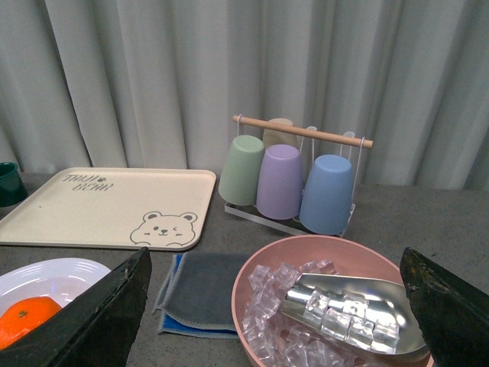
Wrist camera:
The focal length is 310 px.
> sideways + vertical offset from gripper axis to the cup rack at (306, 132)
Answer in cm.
9.3 cm right and 10.7 cm down.
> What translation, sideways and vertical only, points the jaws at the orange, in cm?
25.2 cm left and 22.6 cm down.
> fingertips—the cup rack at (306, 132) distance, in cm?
Approx. 43.6 cm.
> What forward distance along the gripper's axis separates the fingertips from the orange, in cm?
Approx. 14.1 cm.
